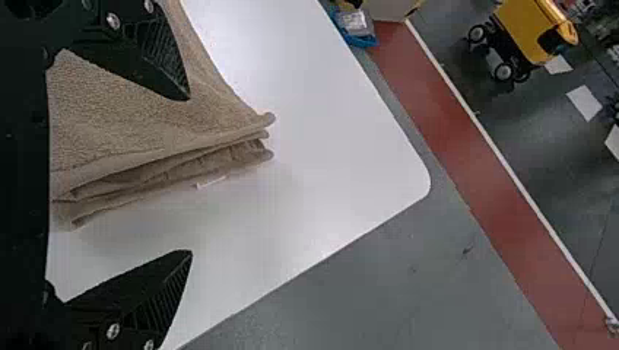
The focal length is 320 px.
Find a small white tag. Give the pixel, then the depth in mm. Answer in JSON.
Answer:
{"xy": [212, 181], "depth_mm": 262}

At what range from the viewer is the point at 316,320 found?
1.148 metres

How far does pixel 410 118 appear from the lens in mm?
2137

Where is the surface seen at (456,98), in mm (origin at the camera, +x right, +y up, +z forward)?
(1207, 640, 2683)

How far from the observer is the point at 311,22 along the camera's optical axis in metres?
0.453

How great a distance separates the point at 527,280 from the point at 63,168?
2418mm

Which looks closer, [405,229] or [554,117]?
[405,229]

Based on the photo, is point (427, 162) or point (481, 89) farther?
point (481, 89)

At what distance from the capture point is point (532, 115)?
3497 millimetres

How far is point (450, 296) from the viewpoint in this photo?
5.096 ft

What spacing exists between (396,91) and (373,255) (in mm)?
1283

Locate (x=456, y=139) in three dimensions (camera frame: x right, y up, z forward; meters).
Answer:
(1.050, 0.255, 2.337)

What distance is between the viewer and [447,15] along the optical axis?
367.3 cm

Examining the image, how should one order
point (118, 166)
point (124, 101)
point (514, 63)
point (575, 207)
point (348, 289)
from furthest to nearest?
point (514, 63), point (575, 207), point (348, 289), point (124, 101), point (118, 166)

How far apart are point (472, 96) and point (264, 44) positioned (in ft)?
9.752

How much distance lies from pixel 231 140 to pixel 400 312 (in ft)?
4.388

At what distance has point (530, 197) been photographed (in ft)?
8.237

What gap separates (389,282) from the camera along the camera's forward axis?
1.400 meters
